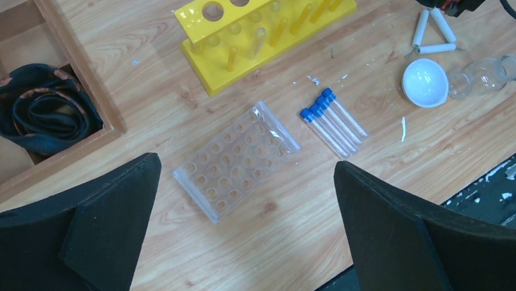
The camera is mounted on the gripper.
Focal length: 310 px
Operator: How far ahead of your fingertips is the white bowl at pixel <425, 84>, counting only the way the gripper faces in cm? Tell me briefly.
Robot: Around 22.4 centimetres to go.
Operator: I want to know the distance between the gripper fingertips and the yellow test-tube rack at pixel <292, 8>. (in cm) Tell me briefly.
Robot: Close to 25.4 centimetres.
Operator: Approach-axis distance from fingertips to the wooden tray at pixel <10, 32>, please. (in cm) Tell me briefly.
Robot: About 22.5 centimetres along the axis.
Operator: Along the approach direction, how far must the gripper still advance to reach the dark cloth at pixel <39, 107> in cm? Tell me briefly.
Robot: Looks like 12.8 centimetres.
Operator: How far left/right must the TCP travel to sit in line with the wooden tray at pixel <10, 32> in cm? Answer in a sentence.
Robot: It's 28.5 centimetres to the left.
